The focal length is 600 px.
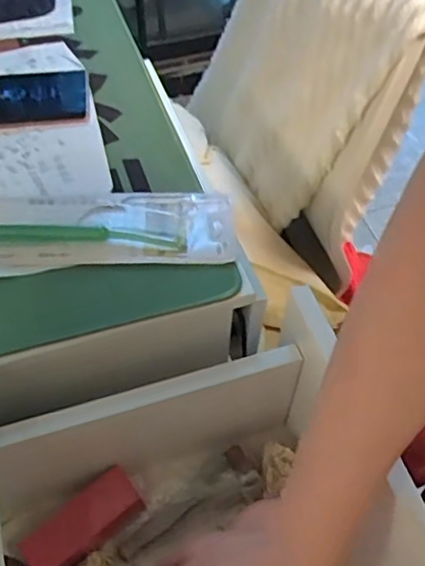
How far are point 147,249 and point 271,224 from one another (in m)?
0.33

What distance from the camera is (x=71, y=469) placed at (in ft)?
1.52

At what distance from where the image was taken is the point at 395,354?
298mm

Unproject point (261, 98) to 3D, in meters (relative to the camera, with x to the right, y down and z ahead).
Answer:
(0.058, -0.219, 0.721)

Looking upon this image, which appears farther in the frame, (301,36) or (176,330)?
(301,36)

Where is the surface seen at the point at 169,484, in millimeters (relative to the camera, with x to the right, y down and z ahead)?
(-37, 174, 504)

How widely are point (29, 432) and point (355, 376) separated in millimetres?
226

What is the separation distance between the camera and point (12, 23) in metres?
0.65

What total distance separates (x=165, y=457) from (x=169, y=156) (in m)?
0.27

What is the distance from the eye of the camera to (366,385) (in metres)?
0.31

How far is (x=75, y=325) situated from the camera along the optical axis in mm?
415

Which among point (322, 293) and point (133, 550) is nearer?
point (133, 550)

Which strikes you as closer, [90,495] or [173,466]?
[90,495]

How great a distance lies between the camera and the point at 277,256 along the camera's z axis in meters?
0.73

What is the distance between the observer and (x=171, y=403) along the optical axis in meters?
0.43

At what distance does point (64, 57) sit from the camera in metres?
0.61

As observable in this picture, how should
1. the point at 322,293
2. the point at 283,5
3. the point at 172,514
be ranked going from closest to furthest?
1. the point at 172,514
2. the point at 283,5
3. the point at 322,293

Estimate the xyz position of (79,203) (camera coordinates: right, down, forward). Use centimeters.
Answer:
(-11.0, -6.6, 49.5)

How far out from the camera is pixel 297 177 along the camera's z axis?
68.9 cm

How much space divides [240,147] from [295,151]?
0.402 feet

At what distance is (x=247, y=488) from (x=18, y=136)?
0.36m

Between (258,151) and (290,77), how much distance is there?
111 millimetres

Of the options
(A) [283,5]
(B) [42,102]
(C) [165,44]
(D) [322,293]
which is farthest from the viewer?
(C) [165,44]
